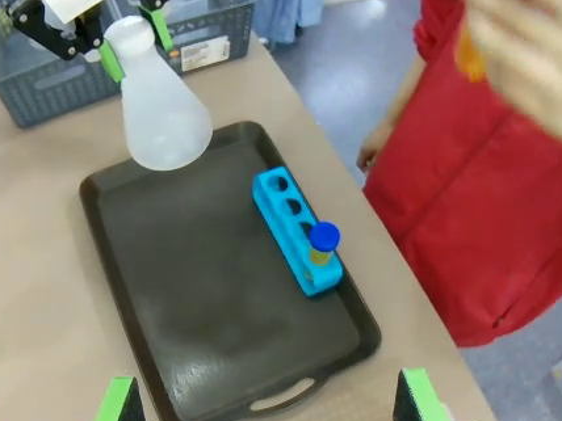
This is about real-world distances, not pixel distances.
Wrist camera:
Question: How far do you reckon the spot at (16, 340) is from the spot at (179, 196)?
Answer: 30.4 cm

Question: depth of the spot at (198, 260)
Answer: 62.2 cm

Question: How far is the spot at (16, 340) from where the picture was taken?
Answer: 54.6 cm

